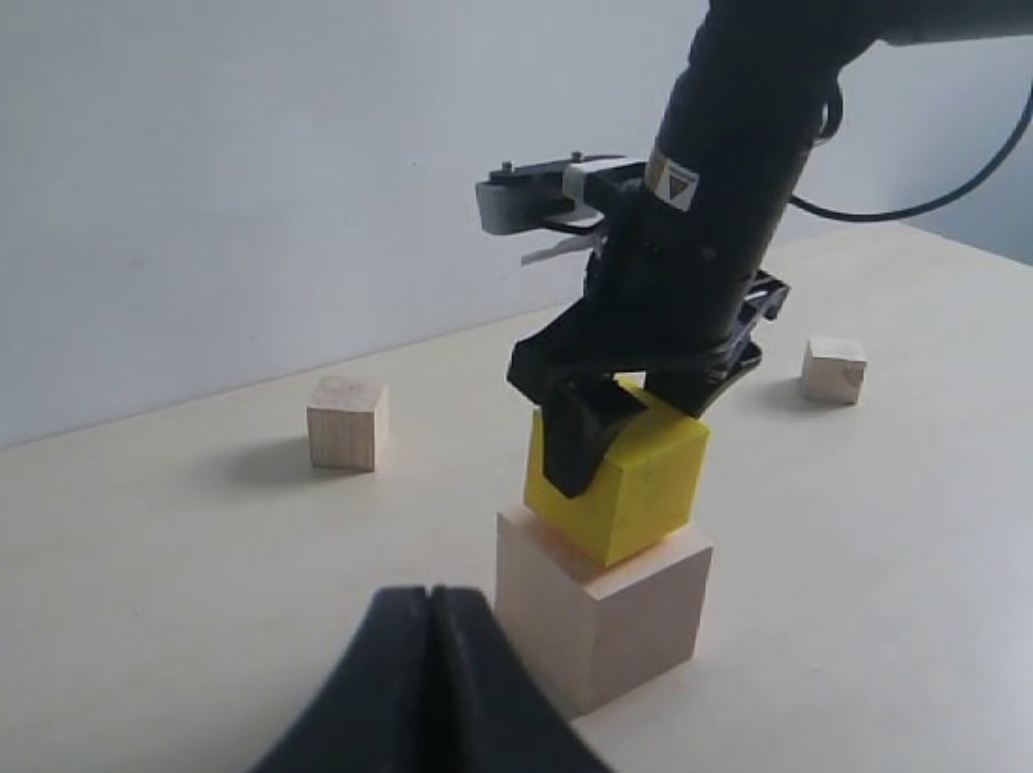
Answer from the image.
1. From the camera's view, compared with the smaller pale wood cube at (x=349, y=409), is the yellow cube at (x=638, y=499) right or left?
Right.
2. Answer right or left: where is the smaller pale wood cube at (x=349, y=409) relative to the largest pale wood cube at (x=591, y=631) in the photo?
Left.
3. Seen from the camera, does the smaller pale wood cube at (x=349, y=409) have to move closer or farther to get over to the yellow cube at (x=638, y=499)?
Closer.
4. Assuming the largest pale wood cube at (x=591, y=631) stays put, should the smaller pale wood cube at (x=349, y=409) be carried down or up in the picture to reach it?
Down.
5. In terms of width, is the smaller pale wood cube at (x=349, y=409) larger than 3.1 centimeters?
Yes.
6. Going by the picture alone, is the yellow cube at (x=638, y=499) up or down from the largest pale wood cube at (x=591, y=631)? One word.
Up.
